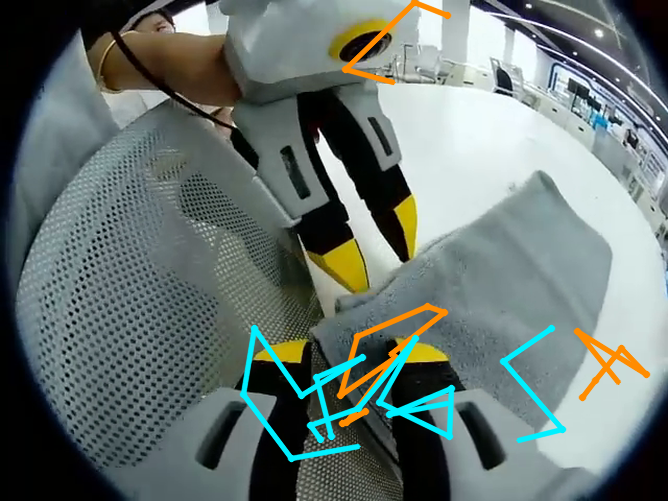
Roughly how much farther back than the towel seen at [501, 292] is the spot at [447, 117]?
25.1 cm.
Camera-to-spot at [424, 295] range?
It's about 13.8 cm away.
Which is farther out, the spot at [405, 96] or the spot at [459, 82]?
The spot at [459, 82] is further away.
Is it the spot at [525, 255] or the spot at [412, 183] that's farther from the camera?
the spot at [412, 183]
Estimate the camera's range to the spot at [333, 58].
It's 6.5 cm away.
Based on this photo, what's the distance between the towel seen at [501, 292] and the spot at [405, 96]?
It comes to 56.2 cm.
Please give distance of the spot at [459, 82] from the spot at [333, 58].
The distance is about 432.2 cm.
